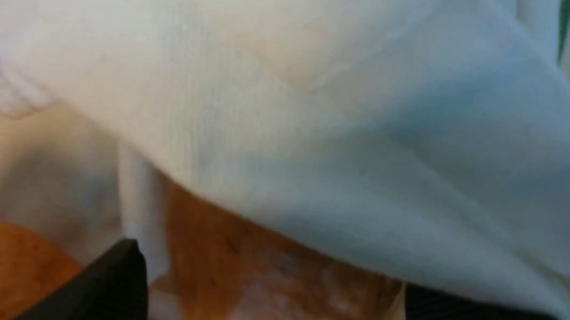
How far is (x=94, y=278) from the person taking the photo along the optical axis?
0.092 m

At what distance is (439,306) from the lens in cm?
10.2

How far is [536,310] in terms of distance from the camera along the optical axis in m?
0.085

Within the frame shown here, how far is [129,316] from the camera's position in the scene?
0.339 feet

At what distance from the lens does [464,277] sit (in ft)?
0.314

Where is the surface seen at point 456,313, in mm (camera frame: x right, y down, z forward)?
(32, 29, 94)

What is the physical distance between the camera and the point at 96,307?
0.283 ft

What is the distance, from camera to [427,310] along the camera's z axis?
10.8 cm

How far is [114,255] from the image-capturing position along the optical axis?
0.335 feet

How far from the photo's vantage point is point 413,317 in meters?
0.118
